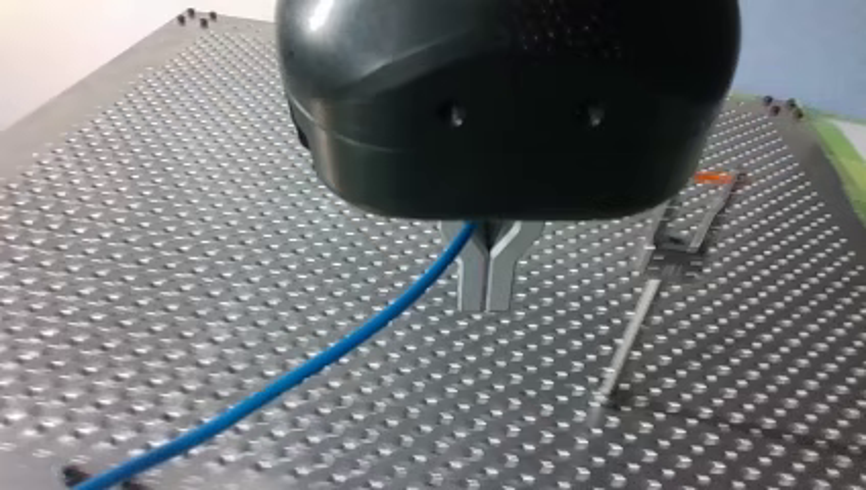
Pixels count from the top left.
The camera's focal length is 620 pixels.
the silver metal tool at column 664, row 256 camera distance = 31.1 centimetres
